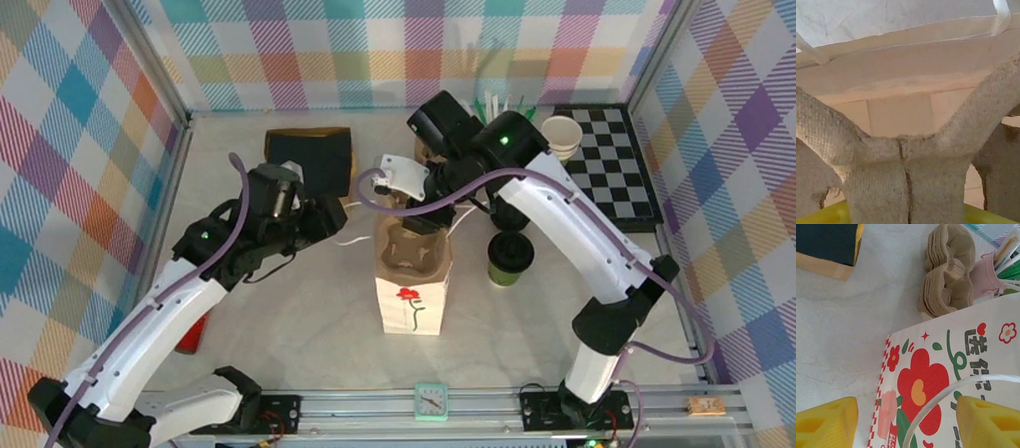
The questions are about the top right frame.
Operator: Which has more distance from the camera: the point at (1015, 76) or the point at (852, 20)?
Robot: point at (852, 20)
Operator: In the actual world, the point at (1015, 76) is how far from the point at (852, 20), in inches?
Robot: 13
Operator: More than 5 inches between the camera and the point at (801, 129)?
Robot: no
Operator: Along the viewing direction, how far away is the point at (917, 110), in inches?
Robot: 14
Operator: how far away is the point at (798, 201) from the point at (801, 129)
Answer in inches.
Robot: 2
Operator: distance from camera to the point at (798, 201), in inches?
Robot: 4
Operator: Say the depth of the point at (819, 222). Answer in inches.
Robot: 3
